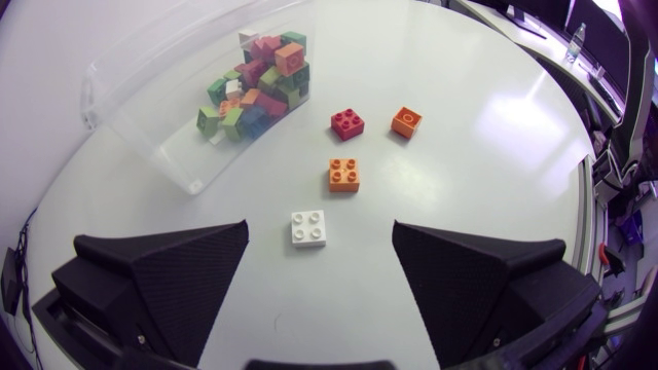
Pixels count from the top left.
Say how far the spot at (294, 300) is from the white duplo brick located at (308, 227). Give it in cm. Say it as you would aloud.
Seven centimetres.
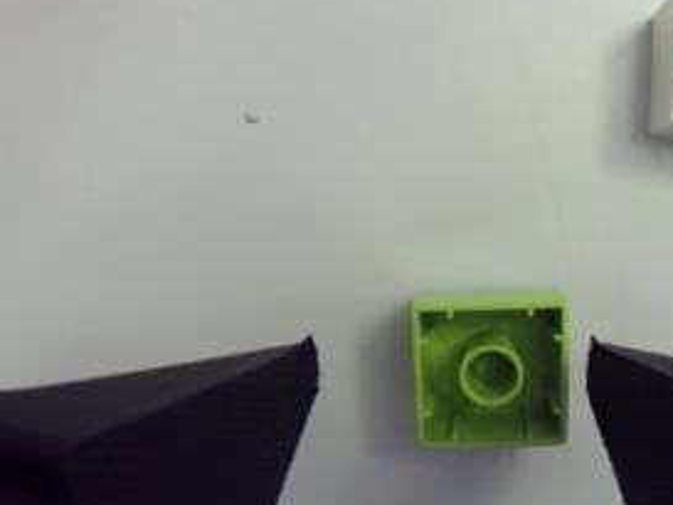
Say how far the spot at (149, 341) is from the lime-green duplo brick located at (489, 370). Give it in cm. Say it as you would aloud.
Ten centimetres.
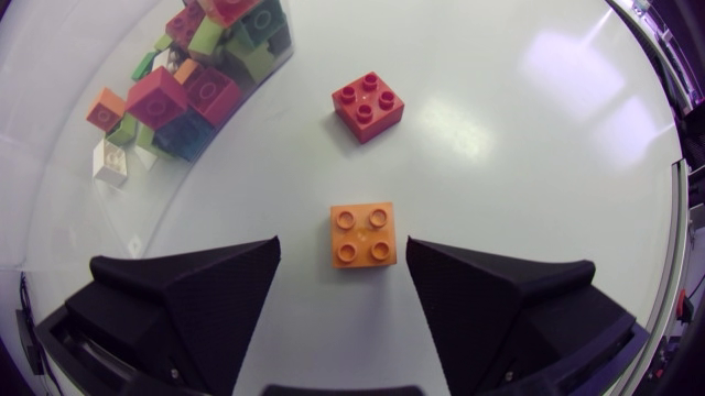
Say how far the orange brick located at (362, 233) is from the spot at (412, 99). Give it in cm. Say it as you would aloud.
Ten centimetres.
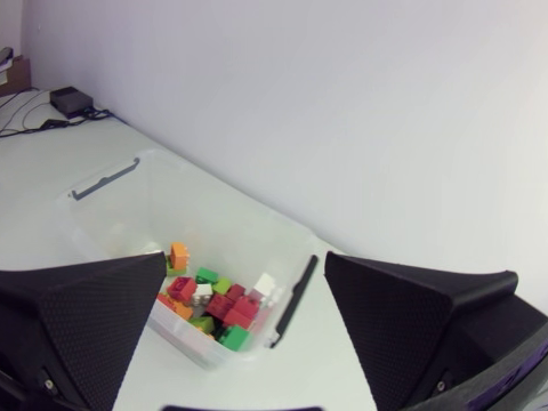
Say how far the bricks located at (215, 300) is from the container located at (110, 217). Give it in cm. Say it as you would aloud.
Nineteen centimetres.
